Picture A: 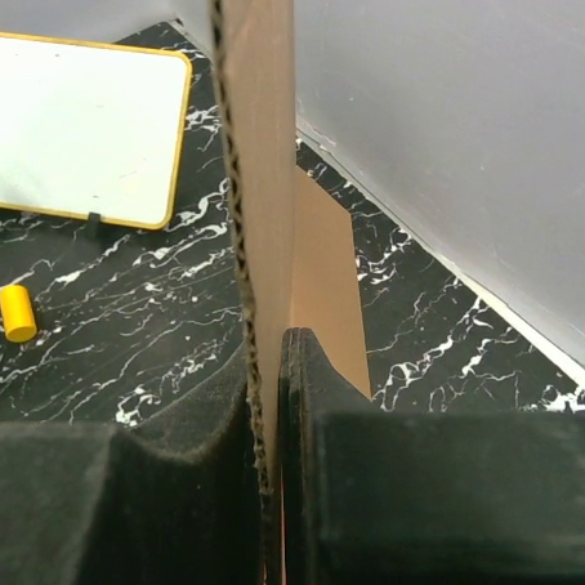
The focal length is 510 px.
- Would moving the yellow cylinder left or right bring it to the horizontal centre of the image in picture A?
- right
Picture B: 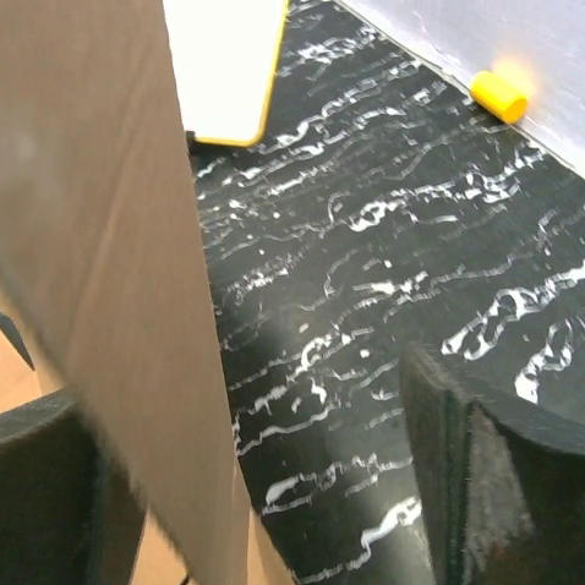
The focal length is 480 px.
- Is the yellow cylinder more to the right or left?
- right
